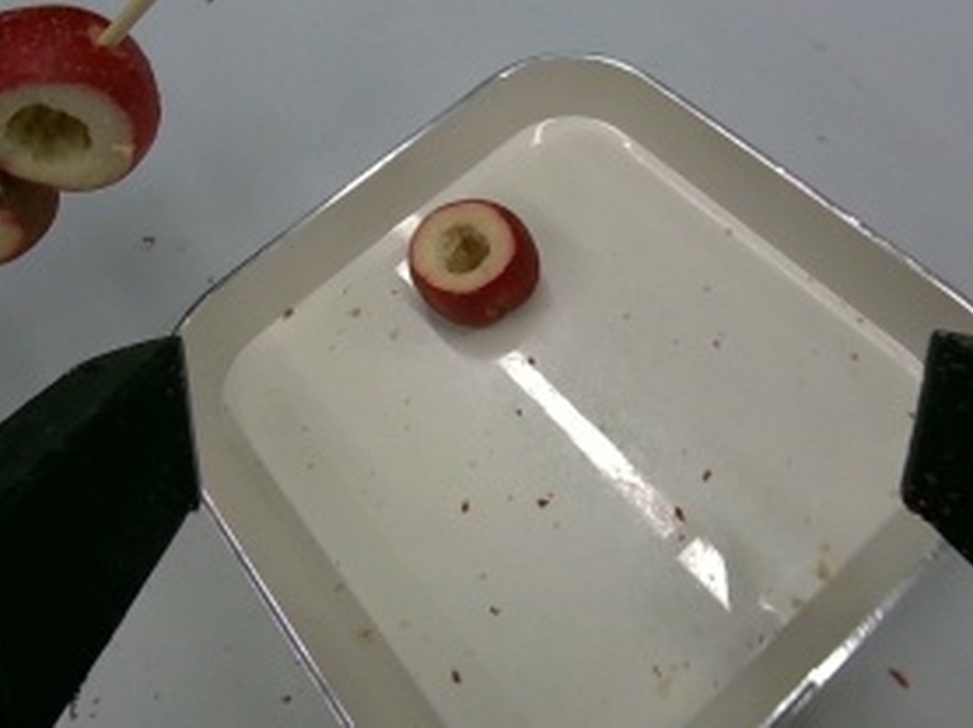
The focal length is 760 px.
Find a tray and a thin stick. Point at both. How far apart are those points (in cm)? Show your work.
Tray: pixel (565, 519), depth: about 16.7 cm
Thin stick: pixel (117, 33), depth: about 12.6 cm
Offset across the image: about 12.2 cm
Depth offset = 16.7 - 12.6 = 4.1 cm
Total distance = sqrt(offset across the image^2 + depth offset^2) = sqrt(12.2^2 + 4.1^2) = 12.9 cm
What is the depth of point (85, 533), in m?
0.069
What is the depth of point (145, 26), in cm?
27.1
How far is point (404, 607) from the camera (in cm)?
16.5
